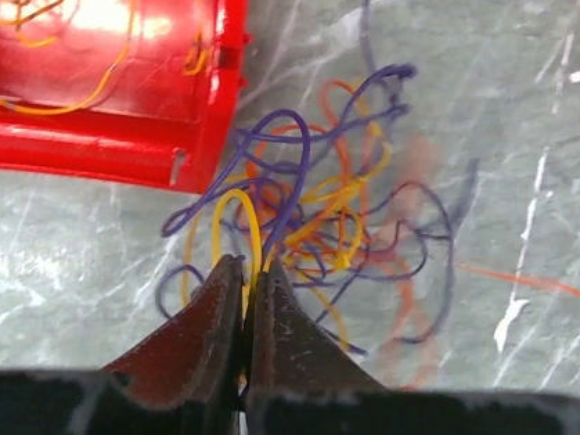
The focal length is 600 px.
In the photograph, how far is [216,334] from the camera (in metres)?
0.095

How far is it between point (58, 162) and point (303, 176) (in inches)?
4.36

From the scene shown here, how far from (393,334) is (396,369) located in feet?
0.068

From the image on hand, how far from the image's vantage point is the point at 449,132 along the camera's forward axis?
0.969ft

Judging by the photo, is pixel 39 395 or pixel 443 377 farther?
pixel 443 377

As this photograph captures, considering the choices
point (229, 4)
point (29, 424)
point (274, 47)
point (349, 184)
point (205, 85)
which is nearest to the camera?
point (29, 424)

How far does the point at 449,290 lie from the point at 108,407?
298mm

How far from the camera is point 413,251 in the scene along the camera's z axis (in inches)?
12.14

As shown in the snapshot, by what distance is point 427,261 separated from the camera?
1.022 feet

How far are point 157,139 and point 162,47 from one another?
4.9 centimetres

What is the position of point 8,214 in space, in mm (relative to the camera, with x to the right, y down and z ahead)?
(-127, -2, 266)

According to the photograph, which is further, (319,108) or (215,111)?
(319,108)

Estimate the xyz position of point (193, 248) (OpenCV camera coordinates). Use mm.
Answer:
(-47, 15, 286)

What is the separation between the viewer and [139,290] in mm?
286

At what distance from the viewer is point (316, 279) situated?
30.2 cm

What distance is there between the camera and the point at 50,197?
0.268 m

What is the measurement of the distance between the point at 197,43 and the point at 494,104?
149mm

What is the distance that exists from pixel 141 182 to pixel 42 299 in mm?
87

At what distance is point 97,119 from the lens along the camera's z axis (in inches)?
9.35

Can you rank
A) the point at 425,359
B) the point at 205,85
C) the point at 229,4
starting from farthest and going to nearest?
the point at 425,359
the point at 205,85
the point at 229,4

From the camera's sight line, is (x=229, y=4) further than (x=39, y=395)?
Yes

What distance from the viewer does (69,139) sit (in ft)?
0.730

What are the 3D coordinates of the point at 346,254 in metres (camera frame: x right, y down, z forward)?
(0.028, 0.018, 0.302)
